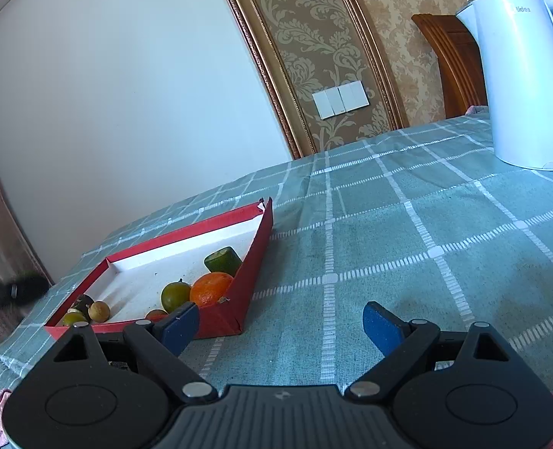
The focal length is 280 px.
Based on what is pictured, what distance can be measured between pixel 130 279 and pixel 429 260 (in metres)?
0.397

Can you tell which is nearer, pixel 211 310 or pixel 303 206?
pixel 211 310

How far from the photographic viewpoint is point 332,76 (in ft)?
2.678

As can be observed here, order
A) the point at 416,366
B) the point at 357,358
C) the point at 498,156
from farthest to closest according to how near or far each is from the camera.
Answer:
the point at 498,156 → the point at 357,358 → the point at 416,366

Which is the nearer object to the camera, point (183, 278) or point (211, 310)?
point (211, 310)

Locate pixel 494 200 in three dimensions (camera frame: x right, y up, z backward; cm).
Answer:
(21.9, 2.7, -22.6)

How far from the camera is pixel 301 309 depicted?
20.9 centimetres

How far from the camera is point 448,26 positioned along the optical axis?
2.440ft

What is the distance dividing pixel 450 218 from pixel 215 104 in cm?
85.2

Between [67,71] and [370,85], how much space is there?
1.124 metres

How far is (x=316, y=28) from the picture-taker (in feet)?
2.479

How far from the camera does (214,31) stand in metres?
0.798

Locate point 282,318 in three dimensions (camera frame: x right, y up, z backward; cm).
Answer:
(0.4, -7.1, -20.8)

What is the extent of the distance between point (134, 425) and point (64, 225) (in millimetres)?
1260

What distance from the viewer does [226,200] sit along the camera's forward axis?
0.564 metres

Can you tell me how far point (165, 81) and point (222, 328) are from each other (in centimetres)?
92.1

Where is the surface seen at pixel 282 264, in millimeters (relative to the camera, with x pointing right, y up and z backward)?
(6, -40, -279)

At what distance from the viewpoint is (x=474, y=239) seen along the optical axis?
0.194m

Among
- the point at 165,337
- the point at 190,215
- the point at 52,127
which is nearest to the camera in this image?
the point at 165,337

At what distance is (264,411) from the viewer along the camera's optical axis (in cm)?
4.8

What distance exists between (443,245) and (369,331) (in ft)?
0.431

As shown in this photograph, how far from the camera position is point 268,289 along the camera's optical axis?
251mm
